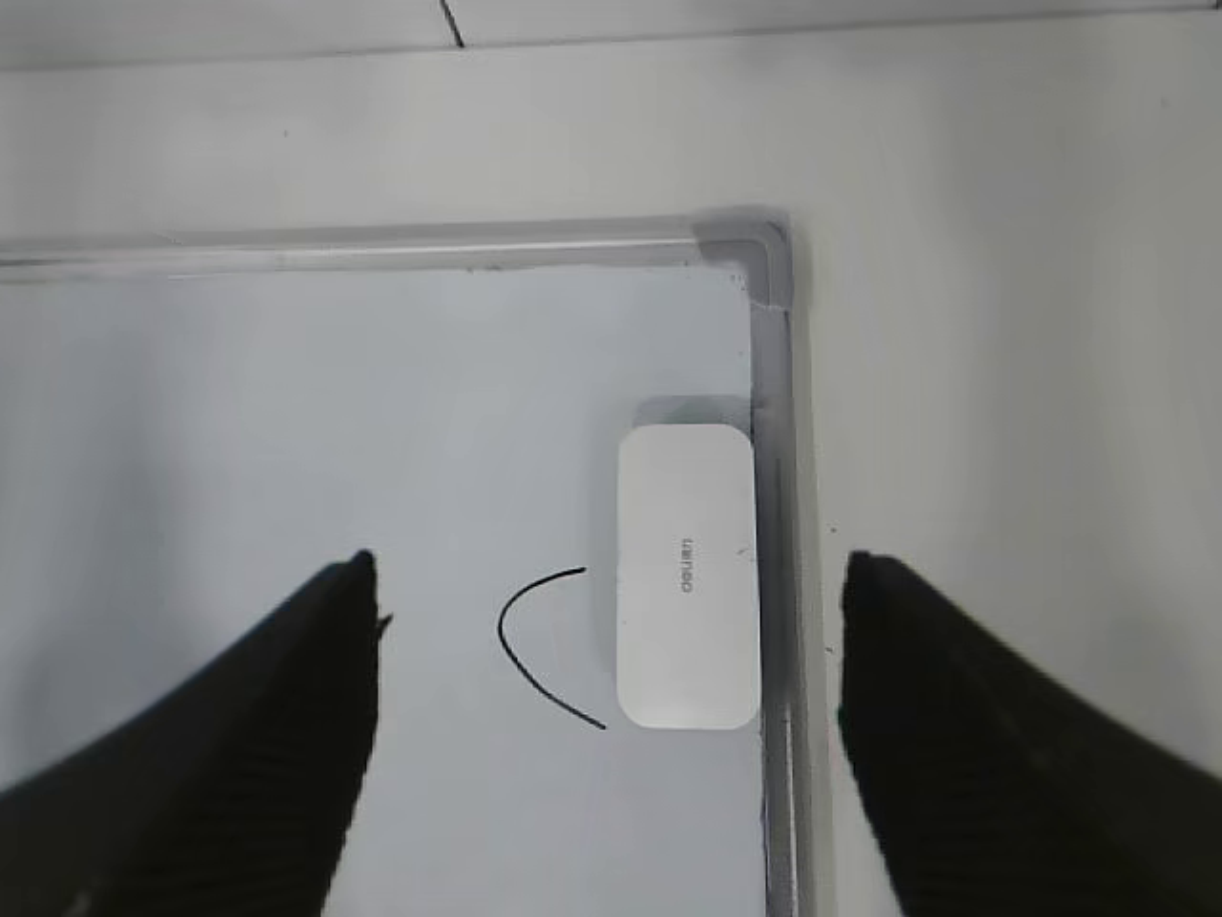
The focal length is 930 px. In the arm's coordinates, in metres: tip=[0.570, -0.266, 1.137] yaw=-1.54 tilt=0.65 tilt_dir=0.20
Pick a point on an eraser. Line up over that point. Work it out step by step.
Eraser: pixel (686, 575)
Where the gripper would land: (676, 625)
Error right in the image ≈ 0.005 m
Error up in the image ≈ 0.021 m
Image right, in the arm's axes = (cos(yaw), sin(yaw)) = (cos(-1.54), sin(-1.54)) = (0.031, -1.000)
Image up, in the arm's axes = (-sin(yaw), cos(yaw)) = (1.000, 0.031)
Move = error right · image right + error up · image up = 0.005 · (0.031, -1.000) + 0.021 · (1.000, 0.031) = (0.021, -0.004) m
Goal = tip + move = (0.570, -0.266) + (0.021, -0.004) = (0.591, -0.270) m
Length of the move = √(0.021² + (-0.004)²) = 0.021 m
Lined up already (within 0.02 m)? 0.021 ≥ 0.02, so no
